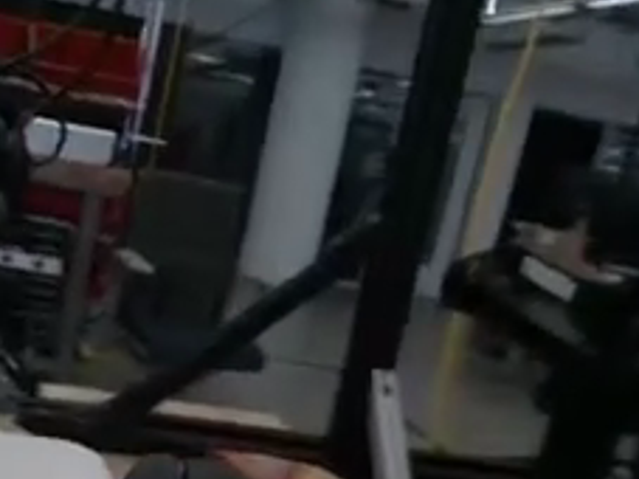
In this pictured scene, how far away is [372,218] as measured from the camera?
0.819 metres

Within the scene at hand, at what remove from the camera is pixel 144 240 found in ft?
11.467

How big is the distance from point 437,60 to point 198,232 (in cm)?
288.2

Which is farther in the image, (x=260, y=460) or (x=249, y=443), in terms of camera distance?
(x=249, y=443)

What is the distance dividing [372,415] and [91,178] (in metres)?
1.964

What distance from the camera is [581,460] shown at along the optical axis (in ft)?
3.051

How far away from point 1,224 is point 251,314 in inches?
9.95

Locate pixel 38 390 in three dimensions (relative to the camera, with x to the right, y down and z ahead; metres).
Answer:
(-0.262, 0.140, 0.819)

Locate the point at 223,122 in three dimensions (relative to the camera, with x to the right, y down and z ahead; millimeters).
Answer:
(-512, -606, 4856)

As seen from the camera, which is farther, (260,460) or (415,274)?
(415,274)

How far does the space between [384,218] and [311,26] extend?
14.116 ft

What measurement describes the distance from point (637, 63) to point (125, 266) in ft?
10.245

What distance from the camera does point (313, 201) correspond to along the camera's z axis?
4.995 meters

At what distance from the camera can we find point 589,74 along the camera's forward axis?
5.243 metres

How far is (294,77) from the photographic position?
16.193 feet

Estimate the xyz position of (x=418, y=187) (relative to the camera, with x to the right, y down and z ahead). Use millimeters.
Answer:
(78, -42, 817)

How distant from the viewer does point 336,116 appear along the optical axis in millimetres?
4987

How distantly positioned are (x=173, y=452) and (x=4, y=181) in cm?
29.1

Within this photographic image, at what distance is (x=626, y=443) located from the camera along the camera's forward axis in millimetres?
937

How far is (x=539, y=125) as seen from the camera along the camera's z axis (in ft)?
16.964
